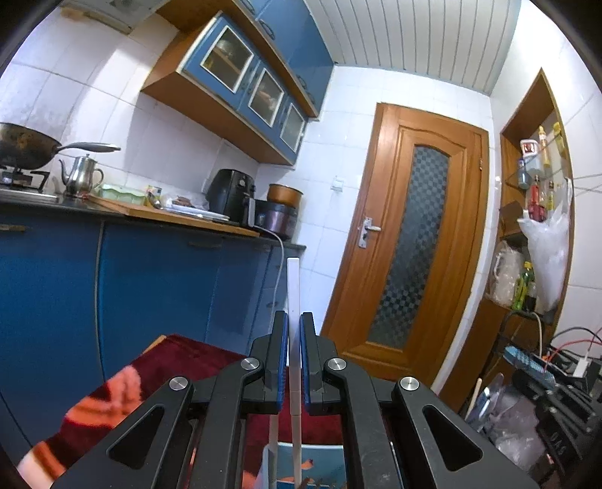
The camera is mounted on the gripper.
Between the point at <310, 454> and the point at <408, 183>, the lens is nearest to the point at <310, 454>.
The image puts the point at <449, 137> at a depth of 1.15 m.
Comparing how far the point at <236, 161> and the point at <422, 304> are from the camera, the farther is the point at <236, 161>.
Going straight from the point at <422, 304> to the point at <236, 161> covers 1.49 m.
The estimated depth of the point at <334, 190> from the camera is 1.47 m.
